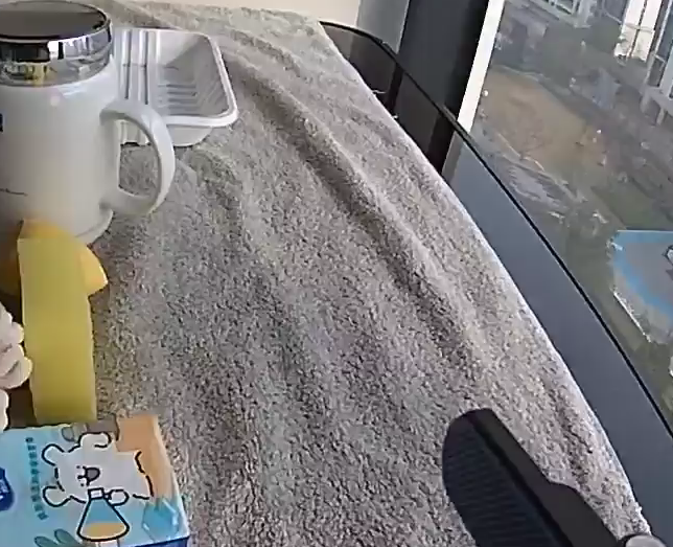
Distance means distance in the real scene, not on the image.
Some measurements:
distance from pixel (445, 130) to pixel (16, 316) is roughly 16.6in
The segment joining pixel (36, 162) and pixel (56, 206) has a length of 1.1in.
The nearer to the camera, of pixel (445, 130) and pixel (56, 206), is pixel (56, 206).
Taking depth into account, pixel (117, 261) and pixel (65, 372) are 4.4in apart.
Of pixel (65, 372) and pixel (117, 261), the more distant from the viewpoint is pixel (117, 261).
